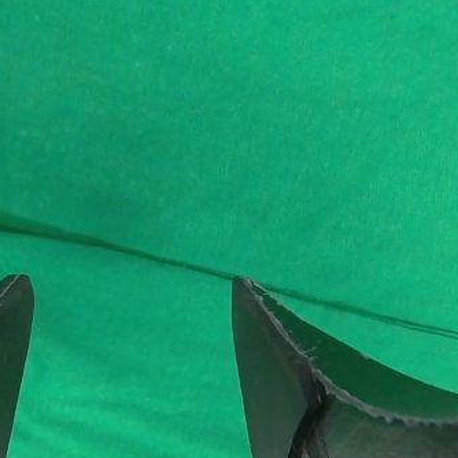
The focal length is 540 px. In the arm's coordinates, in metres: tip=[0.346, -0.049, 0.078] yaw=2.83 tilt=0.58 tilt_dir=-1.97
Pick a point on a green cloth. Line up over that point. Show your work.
Green cloth: pixel (137, 84)
Going straight down, the gripper lands at: (126, 215)
Error right in the image ≈ 0.004 m
Error up in the image ≈ 0.052 m
Image right, in the arm's axes = (cos(yaw), sin(yaw)) = (cos(2.83), sin(2.83)) = (-0.952, 0.307)
Image up, in the arm's axes = (-sin(yaw), cos(yaw)) = (-0.307, -0.952)
Move = error right · image right + error up · image up = 0.004 · (-0.952, 0.307) + 0.052 · (-0.307, -0.952) = (-0.020, -0.048) m
Target = tip + move = (0.346, -0.049) + (-0.020, -0.048) = (0.326, -0.097) m
Length of the move = √((-0.020)² + (-0.048)²) = 0.052 m
Lined up before moving (within 0.02 m)? 0.052 ≥ 0.02, so no
